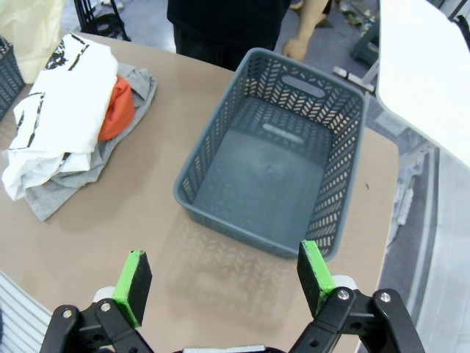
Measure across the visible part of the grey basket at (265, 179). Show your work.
True size ~ 22.1 cm
Opposite edges: (208, 125), (351, 187)
Apparent size = sqrt((351 - 208)**2 + (187 - 125)**2) = 156 px
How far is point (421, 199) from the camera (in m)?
1.533
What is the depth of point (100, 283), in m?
0.381
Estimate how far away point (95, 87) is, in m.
0.387
